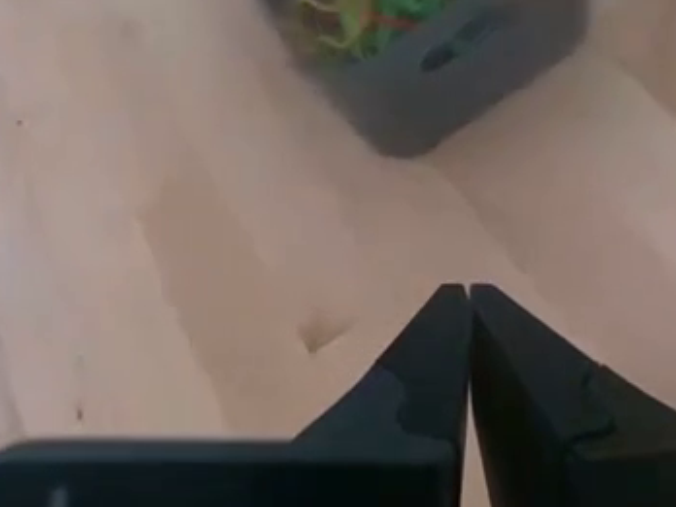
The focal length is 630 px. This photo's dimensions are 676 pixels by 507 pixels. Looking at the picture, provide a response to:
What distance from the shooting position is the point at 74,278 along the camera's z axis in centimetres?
34.5

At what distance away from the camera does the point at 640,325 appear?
0.23 metres

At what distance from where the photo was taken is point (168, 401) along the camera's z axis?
0.30 m

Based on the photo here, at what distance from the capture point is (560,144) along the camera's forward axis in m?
0.27

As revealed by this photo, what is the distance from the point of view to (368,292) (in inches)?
10.94

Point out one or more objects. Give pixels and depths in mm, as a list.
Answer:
- bin [457,67]: 247 mm

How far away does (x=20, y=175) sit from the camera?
1.280ft

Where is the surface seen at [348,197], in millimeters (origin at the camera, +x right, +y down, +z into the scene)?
(6, -27, 299)

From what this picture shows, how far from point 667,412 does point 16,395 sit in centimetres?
33.5

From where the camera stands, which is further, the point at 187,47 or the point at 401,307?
the point at 187,47

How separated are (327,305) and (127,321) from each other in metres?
0.11

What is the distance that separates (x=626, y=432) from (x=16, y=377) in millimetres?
337

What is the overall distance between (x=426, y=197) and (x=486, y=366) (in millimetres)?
197

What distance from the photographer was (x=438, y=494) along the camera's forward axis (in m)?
0.04

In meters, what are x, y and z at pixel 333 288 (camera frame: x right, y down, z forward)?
(-0.001, 0.015, 0.285)

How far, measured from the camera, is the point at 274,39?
0.35m

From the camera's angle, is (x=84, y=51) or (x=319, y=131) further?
(x=84, y=51)

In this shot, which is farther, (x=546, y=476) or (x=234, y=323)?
(x=234, y=323)
